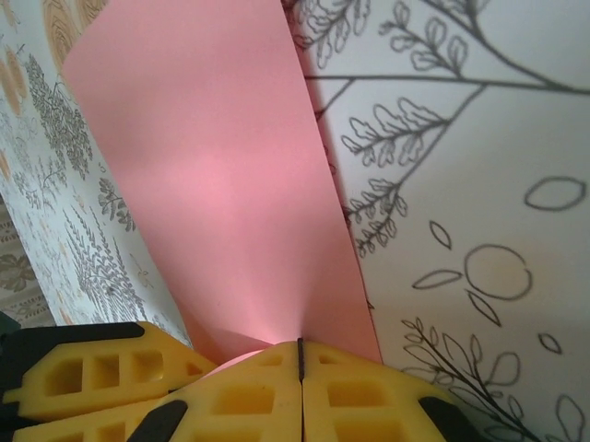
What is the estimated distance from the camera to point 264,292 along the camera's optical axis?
96 millimetres

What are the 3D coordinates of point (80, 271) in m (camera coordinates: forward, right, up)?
(0.279, -0.170, -0.039)

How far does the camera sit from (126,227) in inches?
6.44

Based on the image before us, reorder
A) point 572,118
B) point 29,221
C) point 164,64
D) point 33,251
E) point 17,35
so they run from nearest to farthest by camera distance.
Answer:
point 572,118, point 164,64, point 17,35, point 29,221, point 33,251

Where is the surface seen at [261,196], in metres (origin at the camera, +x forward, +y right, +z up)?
(0.083, -0.008, 0.006)

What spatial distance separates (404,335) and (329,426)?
0.02 metres

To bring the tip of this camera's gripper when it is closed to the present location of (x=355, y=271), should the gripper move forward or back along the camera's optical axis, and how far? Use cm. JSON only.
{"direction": "back", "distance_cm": 2.2}

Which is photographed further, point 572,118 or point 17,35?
point 17,35

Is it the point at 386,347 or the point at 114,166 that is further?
the point at 114,166

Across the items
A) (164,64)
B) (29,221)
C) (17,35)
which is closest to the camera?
(164,64)

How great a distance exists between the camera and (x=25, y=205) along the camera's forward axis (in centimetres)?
38.1

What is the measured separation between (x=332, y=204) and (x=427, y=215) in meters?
0.02

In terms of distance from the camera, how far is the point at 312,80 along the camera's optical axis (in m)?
0.06

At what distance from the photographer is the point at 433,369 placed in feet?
0.22

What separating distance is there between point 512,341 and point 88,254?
9.90 inches

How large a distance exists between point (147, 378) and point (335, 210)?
3.63 inches

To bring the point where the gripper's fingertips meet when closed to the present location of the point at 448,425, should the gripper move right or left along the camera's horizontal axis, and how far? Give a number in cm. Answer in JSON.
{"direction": "right", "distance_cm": 2.2}

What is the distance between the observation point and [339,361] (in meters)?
0.08

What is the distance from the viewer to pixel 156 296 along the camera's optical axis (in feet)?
0.55

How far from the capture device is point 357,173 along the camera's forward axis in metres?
0.06

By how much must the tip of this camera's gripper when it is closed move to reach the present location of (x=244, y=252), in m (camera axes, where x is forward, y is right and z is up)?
(0.003, -0.015, 0.027)

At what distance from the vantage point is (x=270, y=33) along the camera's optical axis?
65mm

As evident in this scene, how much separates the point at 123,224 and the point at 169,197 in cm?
6.4

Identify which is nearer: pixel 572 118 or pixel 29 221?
pixel 572 118

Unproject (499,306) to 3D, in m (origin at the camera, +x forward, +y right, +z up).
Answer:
(0.053, 0.030, -0.013)

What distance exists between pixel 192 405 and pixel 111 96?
0.328ft

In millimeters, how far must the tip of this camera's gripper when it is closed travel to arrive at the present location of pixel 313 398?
31
